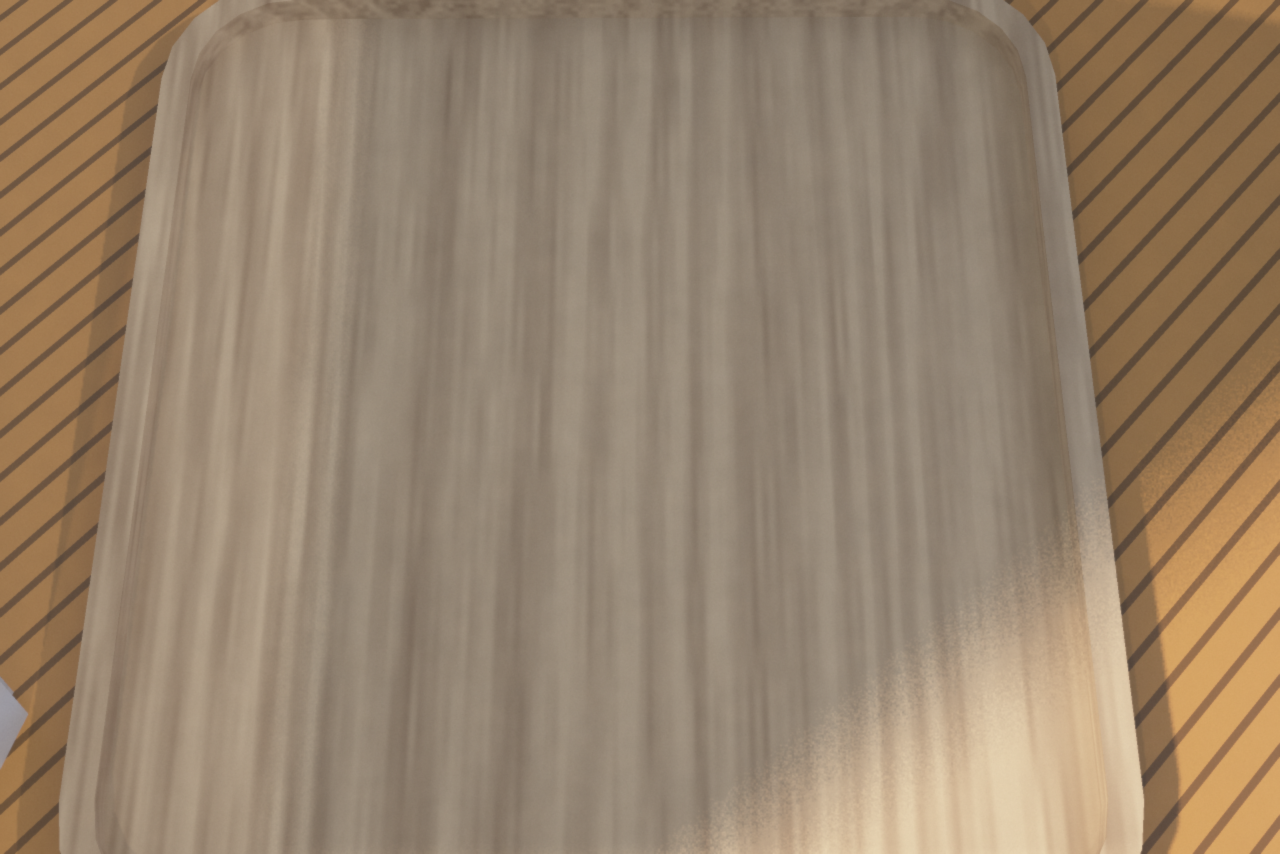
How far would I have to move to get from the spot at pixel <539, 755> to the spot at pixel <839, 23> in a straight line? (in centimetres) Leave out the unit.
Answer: 21.2
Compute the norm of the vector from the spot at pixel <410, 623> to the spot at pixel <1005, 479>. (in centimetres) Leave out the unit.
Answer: 14.0
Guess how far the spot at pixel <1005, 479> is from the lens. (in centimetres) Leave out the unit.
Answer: 44.8
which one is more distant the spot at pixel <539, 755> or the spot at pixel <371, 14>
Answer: spot at pixel <371, 14>
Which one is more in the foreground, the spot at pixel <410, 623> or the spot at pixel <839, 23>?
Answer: spot at pixel <410, 623>
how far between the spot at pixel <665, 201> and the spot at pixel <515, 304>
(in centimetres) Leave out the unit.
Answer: 4.7
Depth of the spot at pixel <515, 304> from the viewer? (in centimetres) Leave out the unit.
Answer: 47.1
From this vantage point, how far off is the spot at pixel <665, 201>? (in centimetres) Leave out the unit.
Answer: 48.5
